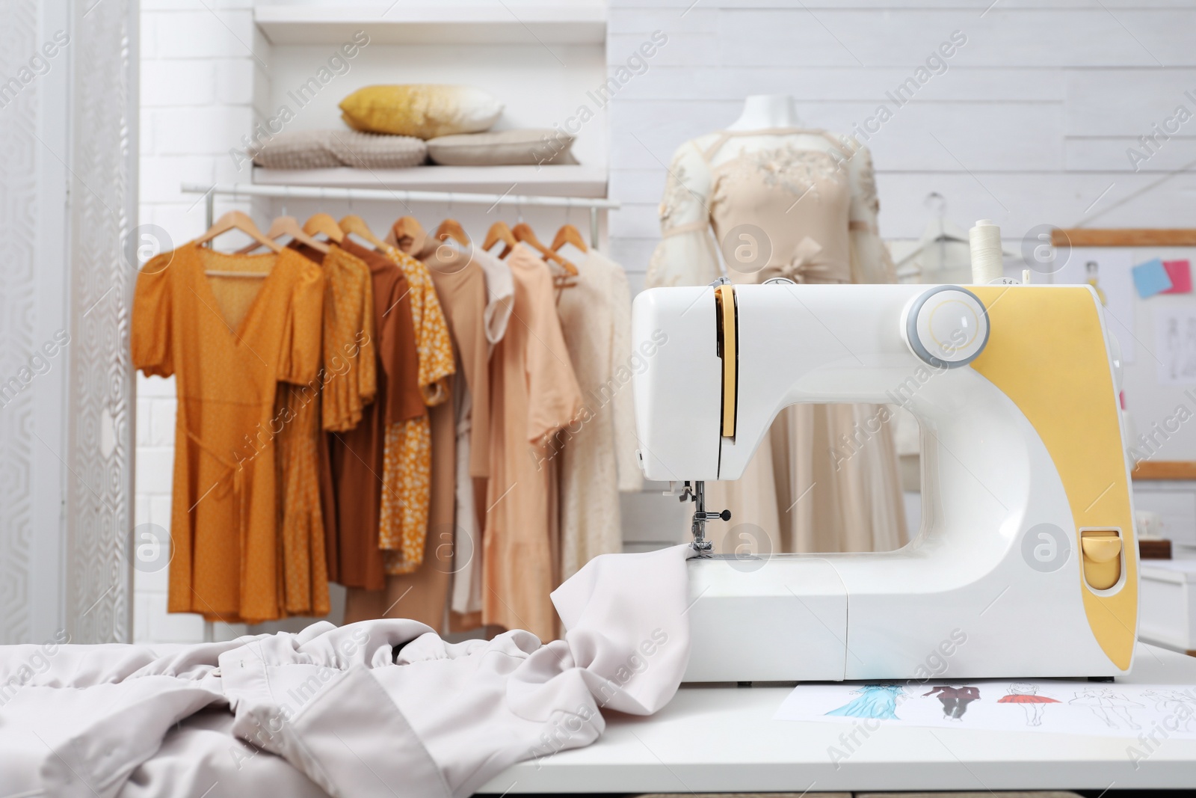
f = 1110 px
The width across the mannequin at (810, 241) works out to 0.5 metres.
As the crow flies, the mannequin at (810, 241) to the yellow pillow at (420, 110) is 1.0 metres.
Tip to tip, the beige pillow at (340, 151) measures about 0.4 metres.
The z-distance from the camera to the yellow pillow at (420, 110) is 2.7 metres.
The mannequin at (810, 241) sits 2.3 metres from the camera.
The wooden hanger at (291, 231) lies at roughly 2.5 metres from the camera.
